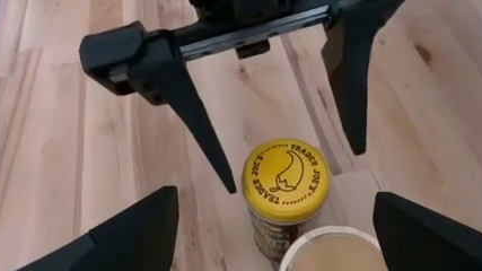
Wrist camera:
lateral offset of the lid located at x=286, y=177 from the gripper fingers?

Close to 12 millimeters right.

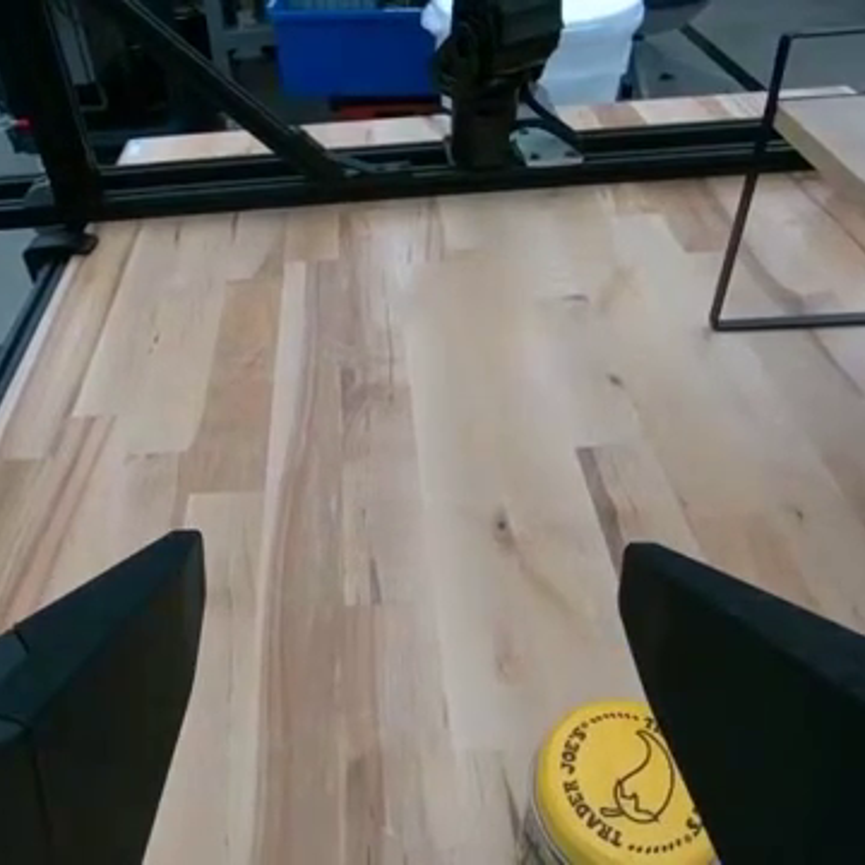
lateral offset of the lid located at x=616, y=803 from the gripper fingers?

Close to 60 millimeters right.

